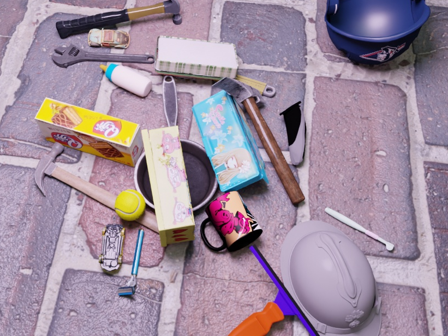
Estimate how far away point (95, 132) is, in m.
1.111
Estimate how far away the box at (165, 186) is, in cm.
102.6
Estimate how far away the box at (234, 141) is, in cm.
114.1
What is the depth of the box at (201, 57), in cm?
124.8
